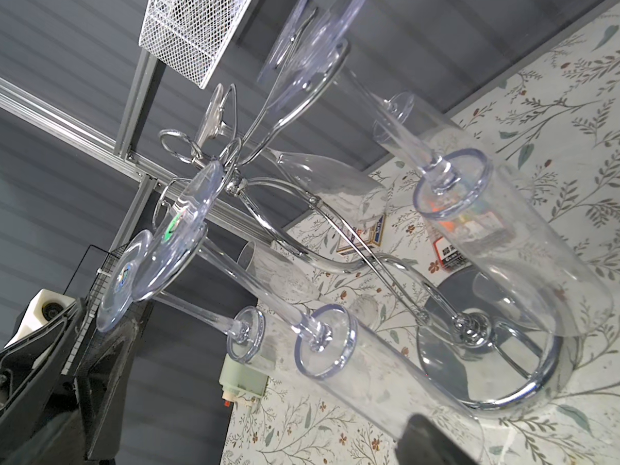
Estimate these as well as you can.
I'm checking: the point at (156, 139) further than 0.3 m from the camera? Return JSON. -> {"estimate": true}
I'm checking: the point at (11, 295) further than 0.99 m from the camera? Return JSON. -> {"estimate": false}
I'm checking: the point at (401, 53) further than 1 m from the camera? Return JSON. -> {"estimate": false}
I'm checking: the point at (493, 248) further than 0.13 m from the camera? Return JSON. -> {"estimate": true}
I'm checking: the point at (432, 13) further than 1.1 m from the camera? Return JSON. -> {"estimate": false}
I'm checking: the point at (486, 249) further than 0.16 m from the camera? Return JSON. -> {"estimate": true}
